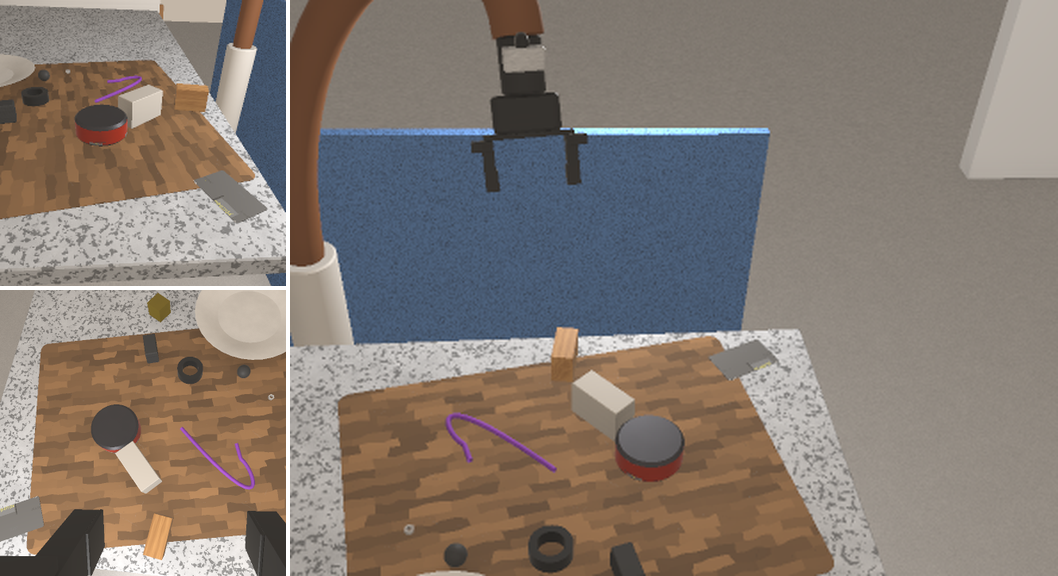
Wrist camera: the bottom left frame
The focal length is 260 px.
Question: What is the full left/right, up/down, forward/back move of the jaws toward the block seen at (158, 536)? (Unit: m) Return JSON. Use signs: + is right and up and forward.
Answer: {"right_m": -0.026, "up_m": -0.147, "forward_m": 0.225}

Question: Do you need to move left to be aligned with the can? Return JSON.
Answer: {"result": true}

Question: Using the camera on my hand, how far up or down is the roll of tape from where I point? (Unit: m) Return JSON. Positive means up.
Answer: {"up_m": 0.122}

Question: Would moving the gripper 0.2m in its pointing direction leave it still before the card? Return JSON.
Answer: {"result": true}

